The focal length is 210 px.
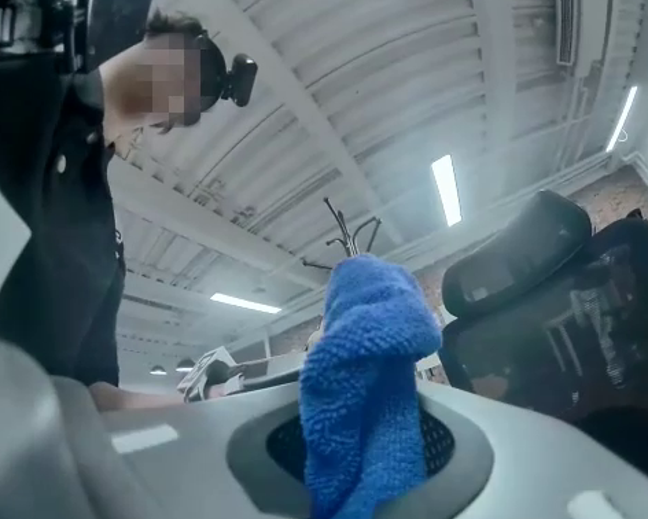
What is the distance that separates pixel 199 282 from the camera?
3135mm

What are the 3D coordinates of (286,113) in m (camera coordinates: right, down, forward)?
(-0.335, -1.151, 1.491)

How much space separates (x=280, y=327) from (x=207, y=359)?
14.038 ft

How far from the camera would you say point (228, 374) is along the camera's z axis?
0.198m

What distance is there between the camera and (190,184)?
1.847 m

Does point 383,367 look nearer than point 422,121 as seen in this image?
Yes

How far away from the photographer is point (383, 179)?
215.1 cm

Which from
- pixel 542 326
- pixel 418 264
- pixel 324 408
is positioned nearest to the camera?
pixel 324 408

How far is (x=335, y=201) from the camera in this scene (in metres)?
2.332

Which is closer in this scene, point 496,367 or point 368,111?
point 496,367

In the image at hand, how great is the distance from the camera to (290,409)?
0.224ft

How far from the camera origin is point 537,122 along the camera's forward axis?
53.82 inches

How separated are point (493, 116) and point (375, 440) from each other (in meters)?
2.620

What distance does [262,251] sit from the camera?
2.609 meters

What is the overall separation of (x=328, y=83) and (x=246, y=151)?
2.865 ft

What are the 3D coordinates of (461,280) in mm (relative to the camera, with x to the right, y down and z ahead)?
(317, 47, 409)

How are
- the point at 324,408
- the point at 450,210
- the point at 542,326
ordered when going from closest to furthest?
1. the point at 324,408
2. the point at 542,326
3. the point at 450,210

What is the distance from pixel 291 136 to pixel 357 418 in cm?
196.8

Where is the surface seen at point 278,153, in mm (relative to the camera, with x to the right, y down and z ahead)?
(-429, -939, 1769)

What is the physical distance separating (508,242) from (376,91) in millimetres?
1705

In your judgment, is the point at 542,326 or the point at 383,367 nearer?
the point at 383,367

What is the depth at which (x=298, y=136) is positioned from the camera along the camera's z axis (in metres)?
1.672

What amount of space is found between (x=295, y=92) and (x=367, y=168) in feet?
3.451
